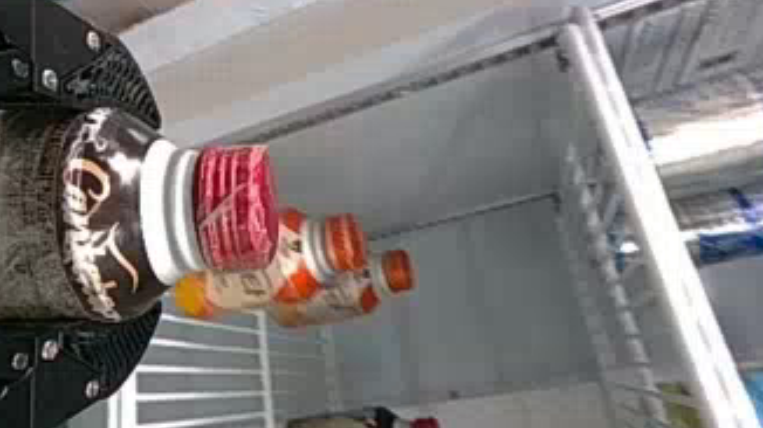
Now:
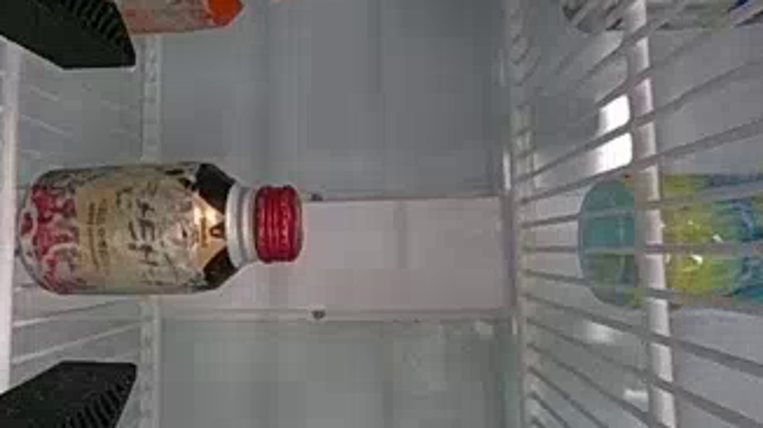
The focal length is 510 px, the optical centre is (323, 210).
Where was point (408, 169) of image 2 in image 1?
[519, 366]
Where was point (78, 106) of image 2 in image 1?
[289, 364]
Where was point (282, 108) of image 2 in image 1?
[416, 332]
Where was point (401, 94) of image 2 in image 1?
[501, 310]
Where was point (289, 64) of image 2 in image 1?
[415, 299]
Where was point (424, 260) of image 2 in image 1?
out of view
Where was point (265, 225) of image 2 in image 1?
out of view
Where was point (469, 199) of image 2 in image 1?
[572, 386]
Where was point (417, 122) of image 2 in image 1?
[518, 329]
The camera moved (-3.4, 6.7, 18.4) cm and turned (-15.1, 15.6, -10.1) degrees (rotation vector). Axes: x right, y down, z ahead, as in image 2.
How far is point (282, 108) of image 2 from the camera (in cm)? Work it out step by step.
In image 1: (416, 332)
Lens distortion: small
Corrected for the turn = (416, 332) rotated by (15.1, -15.6, 10.1) degrees = (265, 197)
Shift in y = 197 - 108 = 89 px
Pixels from centre = 197 - 210 = -13 px
Depth = (focal length * move down - pixels from centre * move ahead) / shift = (510 * 6.7 - (-13) * 18.4) / 89 = (3417 - (-239.2)) / 89 = 3656.2 / 89 = 41.1 cm
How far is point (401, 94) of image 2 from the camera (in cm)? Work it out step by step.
In image 1: (501, 310)
Lens distortion: small
Corrected for the turn = (501, 310) rotated by (15.1, -15.6, 10.1) degrees = (346, 188)
Shift in y = 188 - 94 = 94 px
Pixels from centre = 188 - 210 = -22 px
Depth = (focal length * move down - pixels from centre * move ahead) / shift = (510 * 6.7 - (-22) * 18.4) / 94 = (3417 - (-404.8)) / 94 = 3821.8 / 94 = 40.7 cm
